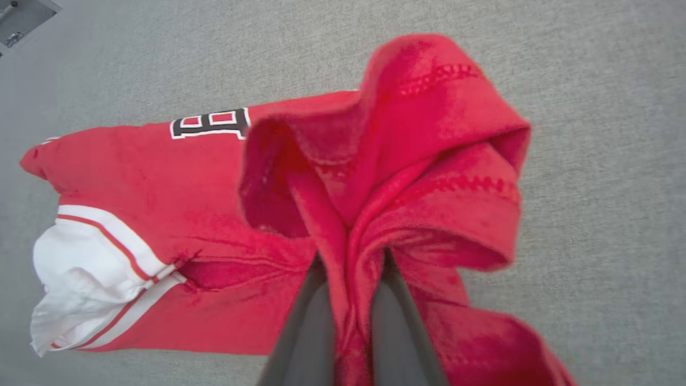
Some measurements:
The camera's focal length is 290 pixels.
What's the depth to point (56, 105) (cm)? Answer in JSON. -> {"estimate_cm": 29.4}
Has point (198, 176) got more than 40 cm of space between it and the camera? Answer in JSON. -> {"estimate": false}
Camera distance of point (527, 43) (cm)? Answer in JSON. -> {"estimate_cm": 15.2}
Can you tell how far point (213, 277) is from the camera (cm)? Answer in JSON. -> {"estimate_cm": 18.4}
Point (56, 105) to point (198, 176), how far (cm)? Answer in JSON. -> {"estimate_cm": 25.1}
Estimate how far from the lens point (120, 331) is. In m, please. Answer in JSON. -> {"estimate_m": 0.199}
